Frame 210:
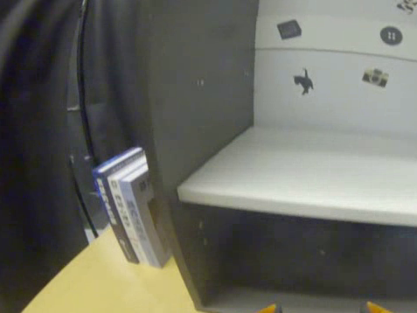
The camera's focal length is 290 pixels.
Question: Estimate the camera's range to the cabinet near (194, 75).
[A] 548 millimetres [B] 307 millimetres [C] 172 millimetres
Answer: B

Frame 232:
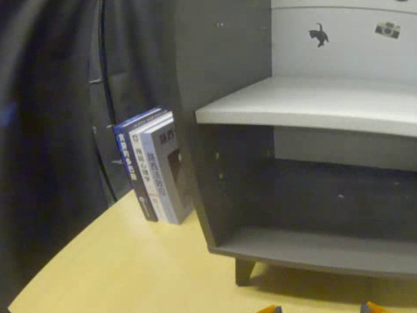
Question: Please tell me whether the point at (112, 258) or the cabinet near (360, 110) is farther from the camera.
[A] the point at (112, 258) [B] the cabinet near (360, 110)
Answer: A

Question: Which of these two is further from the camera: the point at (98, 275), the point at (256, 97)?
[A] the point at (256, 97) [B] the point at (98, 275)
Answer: B

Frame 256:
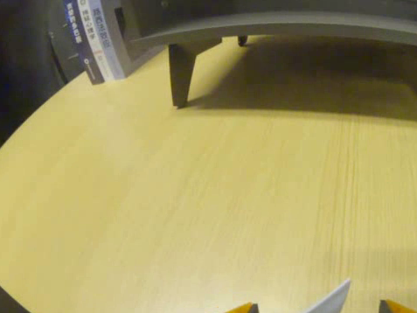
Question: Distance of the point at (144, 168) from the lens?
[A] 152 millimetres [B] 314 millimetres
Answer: B

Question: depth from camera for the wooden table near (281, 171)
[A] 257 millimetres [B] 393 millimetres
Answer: A

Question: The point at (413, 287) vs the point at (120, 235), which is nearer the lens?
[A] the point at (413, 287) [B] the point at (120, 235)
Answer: A

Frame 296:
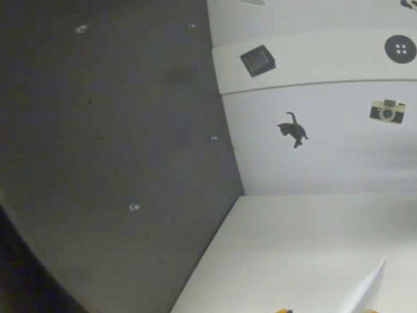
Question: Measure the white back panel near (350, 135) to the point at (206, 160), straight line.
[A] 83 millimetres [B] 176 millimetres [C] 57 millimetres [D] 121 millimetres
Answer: B

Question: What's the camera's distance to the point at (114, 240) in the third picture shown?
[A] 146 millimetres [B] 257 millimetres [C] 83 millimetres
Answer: B

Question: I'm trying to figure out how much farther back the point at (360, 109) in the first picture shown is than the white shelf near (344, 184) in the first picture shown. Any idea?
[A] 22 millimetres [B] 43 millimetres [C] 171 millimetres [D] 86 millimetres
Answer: C

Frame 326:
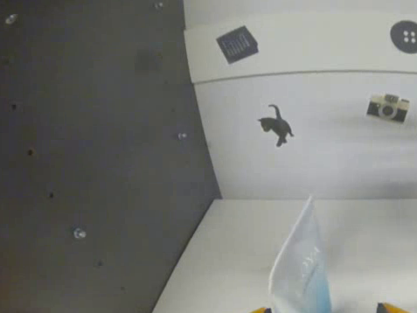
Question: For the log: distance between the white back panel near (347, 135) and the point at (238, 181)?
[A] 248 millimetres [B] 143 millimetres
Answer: B

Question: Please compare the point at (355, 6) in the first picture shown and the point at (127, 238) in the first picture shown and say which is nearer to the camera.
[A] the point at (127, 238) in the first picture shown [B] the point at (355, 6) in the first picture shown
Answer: B

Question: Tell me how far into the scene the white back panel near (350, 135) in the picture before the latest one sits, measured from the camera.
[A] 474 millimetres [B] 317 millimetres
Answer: B

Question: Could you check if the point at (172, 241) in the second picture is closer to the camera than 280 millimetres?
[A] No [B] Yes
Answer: A

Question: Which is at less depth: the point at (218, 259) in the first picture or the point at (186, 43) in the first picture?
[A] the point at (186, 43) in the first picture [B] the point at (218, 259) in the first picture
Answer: A

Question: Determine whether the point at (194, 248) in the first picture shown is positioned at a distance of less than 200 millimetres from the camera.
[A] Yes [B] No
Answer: B

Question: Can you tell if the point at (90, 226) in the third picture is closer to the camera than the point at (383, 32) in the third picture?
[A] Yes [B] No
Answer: B

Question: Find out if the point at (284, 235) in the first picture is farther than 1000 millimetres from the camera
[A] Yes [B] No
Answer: B

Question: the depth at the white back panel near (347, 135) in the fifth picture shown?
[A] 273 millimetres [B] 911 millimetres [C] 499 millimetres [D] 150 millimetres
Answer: A

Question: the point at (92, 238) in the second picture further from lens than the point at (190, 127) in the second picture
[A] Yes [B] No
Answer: A

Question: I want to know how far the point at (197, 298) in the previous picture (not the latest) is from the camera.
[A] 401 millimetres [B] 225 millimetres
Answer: B

